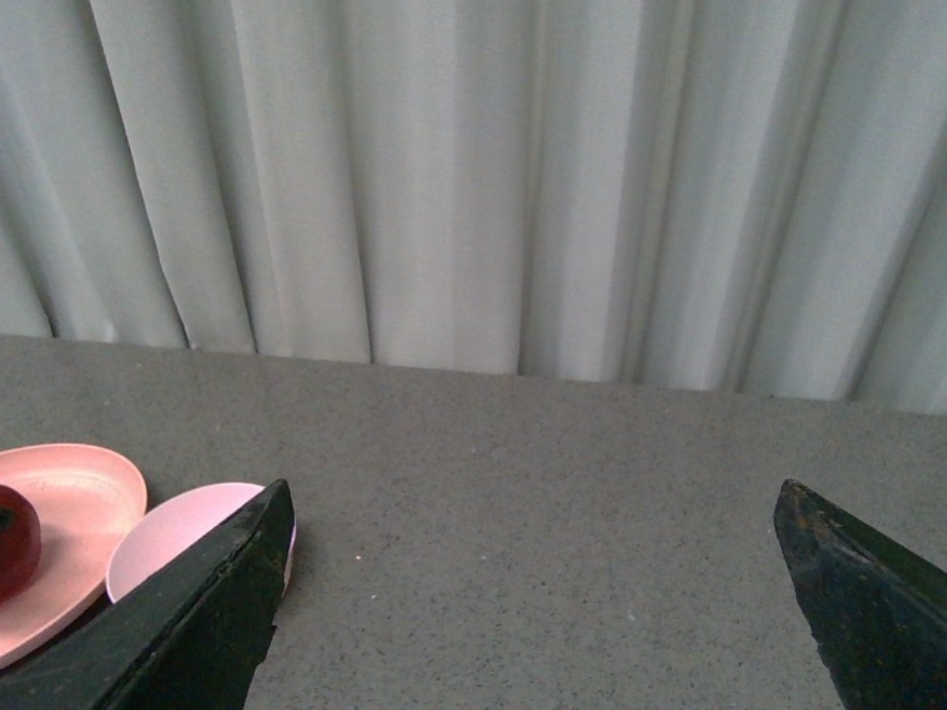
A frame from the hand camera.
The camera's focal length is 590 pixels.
Only counting the approach direction, the apple is forward of the fingertip plane by 0.206 metres.
Laterally, the apple lies away from the gripper tips by 0.318 metres left.
Compared with the jaws, the bowl at pixel 193,514 is off to the left.
The range from the camera to the bowl at pixel 193,514 is 0.436 metres.
